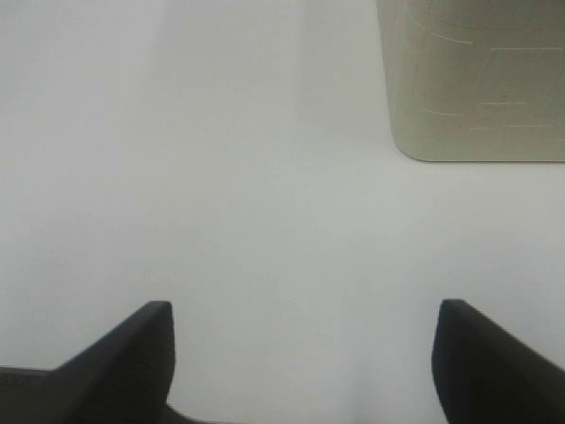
- Tell me which way, left or right, the TCP should go for the beige box @ column 493, row 85.
[A] left
[B] right
- B
- What is the projected distance from the fingertips to the beige box @ column 493, row 85 along the approach direction?
[A] 11 cm
[B] 23 cm
- B
